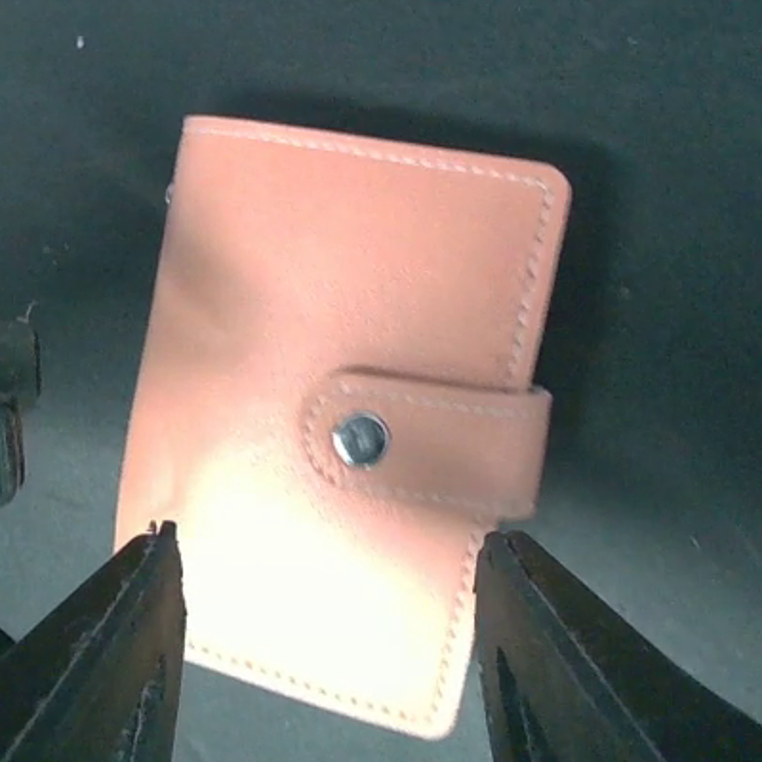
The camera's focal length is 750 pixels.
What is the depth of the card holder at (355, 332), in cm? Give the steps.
Actual size ≈ 10.5 cm
Opposite edges: (293, 695), (386, 141)
Size in pixels = sqrt((386 - 293)^2 + (695 - 141)^2) = 562 px
Distance from the camera = focal length * actual size / size in pixels = 750 * 10.5 / 562 = 14.0 cm
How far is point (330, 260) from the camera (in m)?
0.136
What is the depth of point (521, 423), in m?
0.127
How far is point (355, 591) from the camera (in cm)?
13.6
